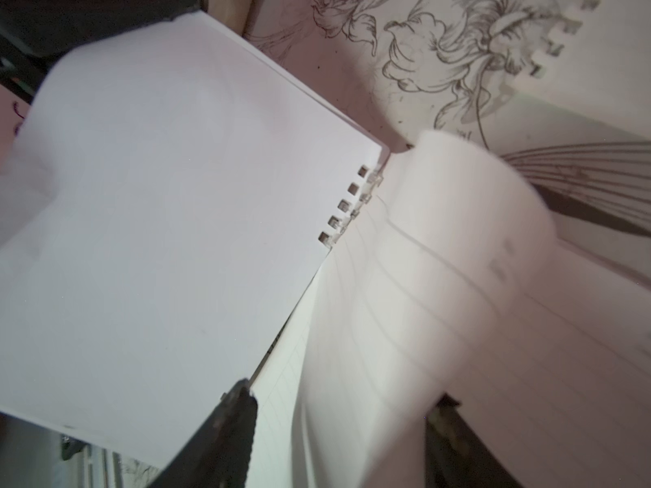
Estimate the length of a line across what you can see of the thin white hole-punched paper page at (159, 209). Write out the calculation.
Physical size ~ 21.2 cm
Opposite edges: (31, 421), (256, 51)
Size in the image = sqrt((256 - 31)**2 + (421 - 51)**2) = 433 px
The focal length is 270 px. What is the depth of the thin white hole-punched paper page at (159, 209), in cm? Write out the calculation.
Depth = focal length * physical size / size in the image = 270 * 21.2 / 433 = 13.2 cm
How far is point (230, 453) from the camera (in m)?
0.071
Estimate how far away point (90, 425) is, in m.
0.150
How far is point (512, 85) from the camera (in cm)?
12.3
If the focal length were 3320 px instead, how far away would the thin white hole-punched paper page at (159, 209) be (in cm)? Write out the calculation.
Depth = focal length * physical size / size in the image = 3320 * 21.2 / 433 = 162.5 cm
